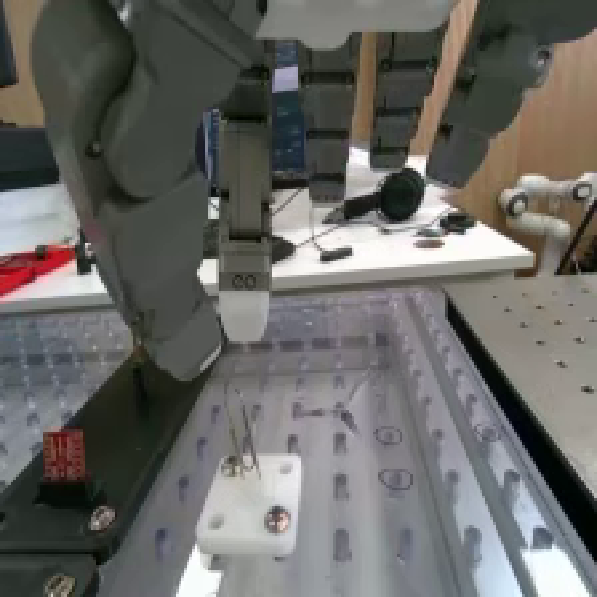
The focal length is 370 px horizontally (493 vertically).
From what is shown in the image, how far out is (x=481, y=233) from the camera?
0.753m

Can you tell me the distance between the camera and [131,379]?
0.814ft

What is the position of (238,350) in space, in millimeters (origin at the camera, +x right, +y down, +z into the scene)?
(-50, 32, 289)

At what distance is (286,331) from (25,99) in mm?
2865

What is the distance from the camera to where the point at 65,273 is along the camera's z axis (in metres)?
0.834

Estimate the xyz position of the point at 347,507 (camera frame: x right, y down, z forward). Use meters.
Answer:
(0.020, 0.068, 0.157)

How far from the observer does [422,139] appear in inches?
90.50

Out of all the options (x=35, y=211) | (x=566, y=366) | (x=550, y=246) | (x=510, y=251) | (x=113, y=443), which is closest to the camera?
(x=113, y=443)

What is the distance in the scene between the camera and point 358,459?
179 millimetres

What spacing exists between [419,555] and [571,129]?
2.961 metres

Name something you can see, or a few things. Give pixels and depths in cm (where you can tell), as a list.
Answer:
- red block (65, 454): 16.5 cm
- small white block (249, 513): 14.9 cm
- thin bent metal wire (246, 430)

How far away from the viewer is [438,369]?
0.236 metres

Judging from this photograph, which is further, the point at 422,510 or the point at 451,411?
the point at 451,411

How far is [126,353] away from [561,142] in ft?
9.529

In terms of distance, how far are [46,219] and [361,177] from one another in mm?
1037

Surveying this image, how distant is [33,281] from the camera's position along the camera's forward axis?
0.807m

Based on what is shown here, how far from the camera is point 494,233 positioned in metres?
0.742

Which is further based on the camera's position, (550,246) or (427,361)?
(550,246)
